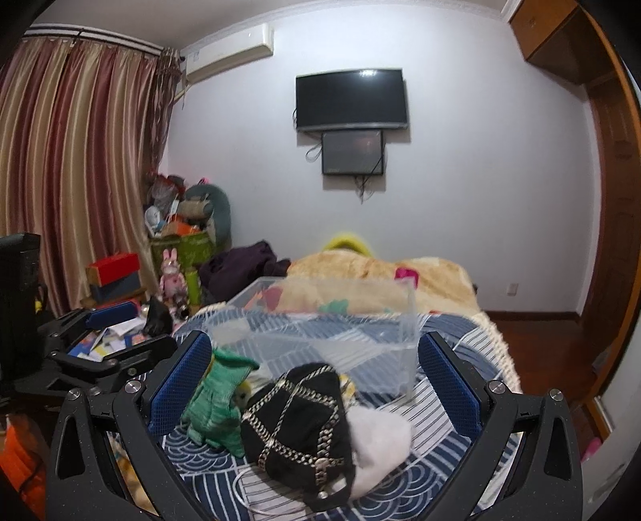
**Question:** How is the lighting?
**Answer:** Fairly bright, slightly dim at edges

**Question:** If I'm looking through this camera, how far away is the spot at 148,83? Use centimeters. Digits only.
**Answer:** 132

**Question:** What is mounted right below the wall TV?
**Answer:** A smaller dark panel

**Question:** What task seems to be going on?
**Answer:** Possibly sorting items into a clear bin

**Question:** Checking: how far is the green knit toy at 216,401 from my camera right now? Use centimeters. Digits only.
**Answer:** 18

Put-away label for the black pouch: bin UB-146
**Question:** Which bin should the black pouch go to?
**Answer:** The black pouch should go to bin UB-146.

